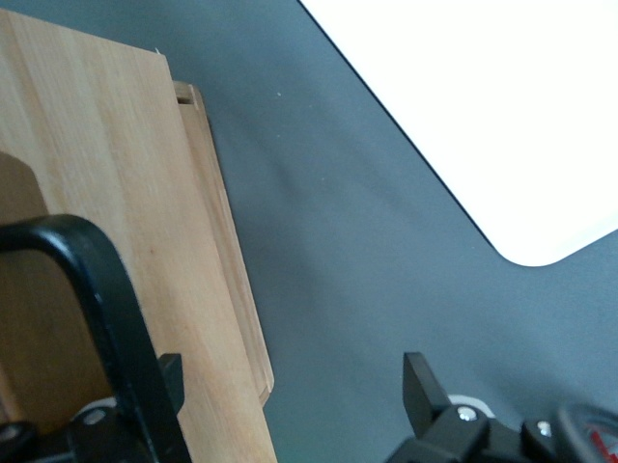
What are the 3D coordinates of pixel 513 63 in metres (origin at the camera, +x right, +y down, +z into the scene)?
(0.154, -0.130, 0.284)

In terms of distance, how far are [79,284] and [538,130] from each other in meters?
0.324

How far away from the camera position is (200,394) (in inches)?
7.55

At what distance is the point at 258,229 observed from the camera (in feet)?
1.288

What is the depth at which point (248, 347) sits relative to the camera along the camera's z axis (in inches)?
15.51

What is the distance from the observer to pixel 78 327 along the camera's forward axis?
13.0 centimetres

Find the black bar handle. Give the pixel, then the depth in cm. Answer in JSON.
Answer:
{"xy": [106, 289], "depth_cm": 9.3}

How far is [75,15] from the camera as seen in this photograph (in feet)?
1.249

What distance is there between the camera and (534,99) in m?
0.287

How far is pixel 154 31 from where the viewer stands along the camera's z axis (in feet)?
1.184

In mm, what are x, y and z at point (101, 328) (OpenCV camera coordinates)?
(-52, 24, 91)

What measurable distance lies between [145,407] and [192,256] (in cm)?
11.2

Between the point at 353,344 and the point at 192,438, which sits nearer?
the point at 192,438

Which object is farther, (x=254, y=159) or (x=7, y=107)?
(x=254, y=159)

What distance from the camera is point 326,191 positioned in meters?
0.359

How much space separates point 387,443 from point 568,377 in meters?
0.204

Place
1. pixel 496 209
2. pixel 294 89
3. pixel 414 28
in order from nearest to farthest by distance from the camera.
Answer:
pixel 414 28, pixel 496 209, pixel 294 89

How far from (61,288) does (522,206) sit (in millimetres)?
323
